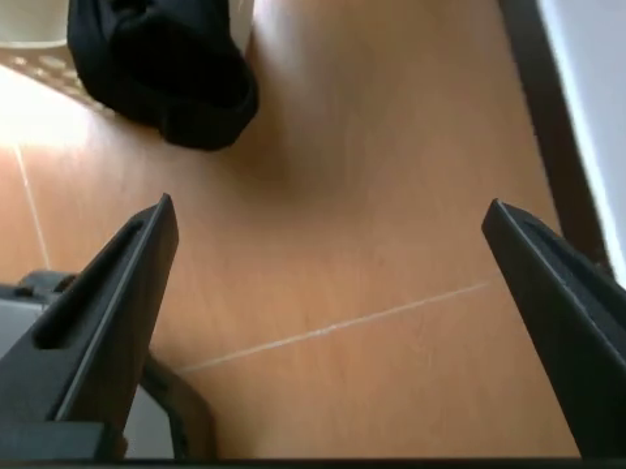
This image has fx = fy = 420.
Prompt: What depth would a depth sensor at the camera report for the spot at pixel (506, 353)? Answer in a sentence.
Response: From the lens, the spot at pixel (506, 353) is about 0.614 metres away.

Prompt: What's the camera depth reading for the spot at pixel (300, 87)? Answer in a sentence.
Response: The distance between the lens and the spot at pixel (300, 87) is 0.655 metres.

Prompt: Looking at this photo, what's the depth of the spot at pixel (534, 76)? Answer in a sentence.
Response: The spot at pixel (534, 76) is at a depth of 0.644 metres.

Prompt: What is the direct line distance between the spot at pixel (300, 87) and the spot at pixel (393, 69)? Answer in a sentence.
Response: Measured in 3D, the distance from the spot at pixel (300, 87) to the spot at pixel (393, 69) is 0.149 metres.

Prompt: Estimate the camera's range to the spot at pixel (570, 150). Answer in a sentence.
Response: The camera's distance to the spot at pixel (570, 150) comes out to 0.608 metres.

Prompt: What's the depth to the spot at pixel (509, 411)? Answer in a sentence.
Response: The estimated depth of the spot at pixel (509, 411) from the camera is 0.603 metres.

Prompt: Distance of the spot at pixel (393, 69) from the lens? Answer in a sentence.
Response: The estimated depth of the spot at pixel (393, 69) from the camera is 0.665 metres.

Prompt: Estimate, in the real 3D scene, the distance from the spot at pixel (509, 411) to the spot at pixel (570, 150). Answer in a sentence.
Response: The vector from the spot at pixel (509, 411) to the spot at pixel (570, 150) has a length of 0.381 metres.

